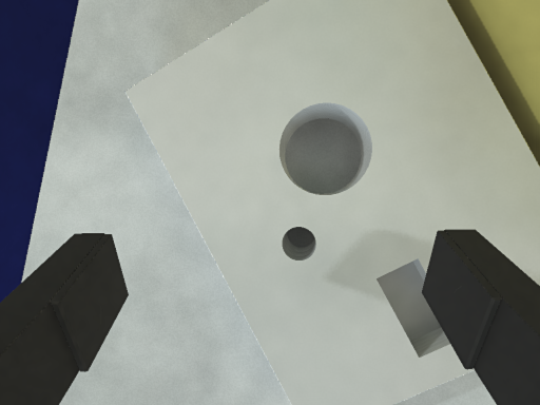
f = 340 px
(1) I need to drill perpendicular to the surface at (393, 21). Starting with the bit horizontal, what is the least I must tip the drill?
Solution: 90°
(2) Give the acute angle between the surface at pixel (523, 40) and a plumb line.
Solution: 0°
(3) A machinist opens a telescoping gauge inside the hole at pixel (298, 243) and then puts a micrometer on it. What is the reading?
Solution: 0.6 inches
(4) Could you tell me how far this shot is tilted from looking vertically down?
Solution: 8°
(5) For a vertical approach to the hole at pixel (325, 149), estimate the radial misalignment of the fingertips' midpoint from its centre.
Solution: 1.6 inches
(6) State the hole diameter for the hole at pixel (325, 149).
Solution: 1.5 inches
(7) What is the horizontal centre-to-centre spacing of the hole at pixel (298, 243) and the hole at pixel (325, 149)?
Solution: 1.6 inches
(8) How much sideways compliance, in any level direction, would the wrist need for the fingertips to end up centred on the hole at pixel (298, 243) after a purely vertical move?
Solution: 0.2 inches
